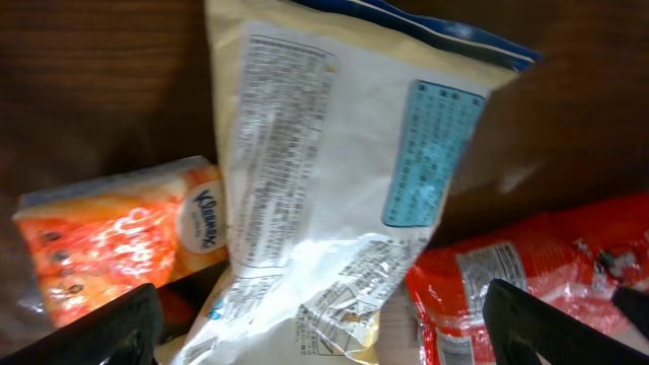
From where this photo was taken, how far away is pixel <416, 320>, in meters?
0.225 m
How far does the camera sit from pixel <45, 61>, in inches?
5.8 in
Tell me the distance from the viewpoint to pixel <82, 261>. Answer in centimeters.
12.5 cm
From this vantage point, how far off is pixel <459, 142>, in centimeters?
13.4 cm
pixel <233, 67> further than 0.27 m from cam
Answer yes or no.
no
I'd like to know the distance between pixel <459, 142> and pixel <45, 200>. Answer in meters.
0.161 m
